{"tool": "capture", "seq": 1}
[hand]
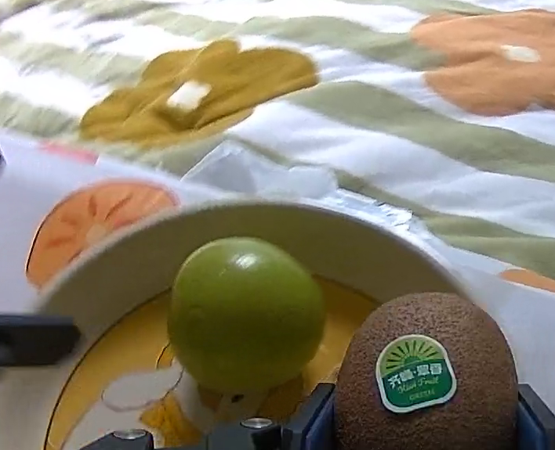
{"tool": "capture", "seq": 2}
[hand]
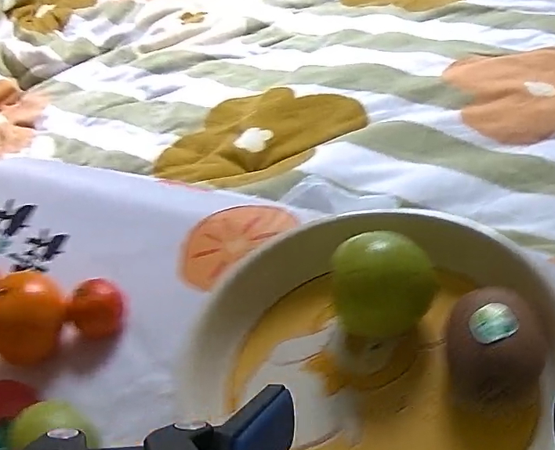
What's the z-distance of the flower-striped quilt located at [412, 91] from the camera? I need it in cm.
81.7
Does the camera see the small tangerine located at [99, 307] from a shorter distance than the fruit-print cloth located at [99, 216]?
Yes.
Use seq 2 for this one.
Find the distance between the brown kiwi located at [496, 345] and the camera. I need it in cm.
24.9
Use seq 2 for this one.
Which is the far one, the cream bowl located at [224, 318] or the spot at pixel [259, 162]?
spot at pixel [259, 162]
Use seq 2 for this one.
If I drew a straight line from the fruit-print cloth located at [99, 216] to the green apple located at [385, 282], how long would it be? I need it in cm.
26.4
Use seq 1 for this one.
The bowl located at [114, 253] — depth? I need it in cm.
24.4
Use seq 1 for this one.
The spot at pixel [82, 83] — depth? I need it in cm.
81.4
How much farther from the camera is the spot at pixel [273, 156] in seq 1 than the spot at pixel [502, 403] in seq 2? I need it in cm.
32.2
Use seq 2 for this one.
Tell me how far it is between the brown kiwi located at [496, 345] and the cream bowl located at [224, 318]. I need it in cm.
14.8
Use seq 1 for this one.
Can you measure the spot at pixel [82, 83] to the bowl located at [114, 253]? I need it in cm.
65.0
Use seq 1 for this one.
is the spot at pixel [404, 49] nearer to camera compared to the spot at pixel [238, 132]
No.
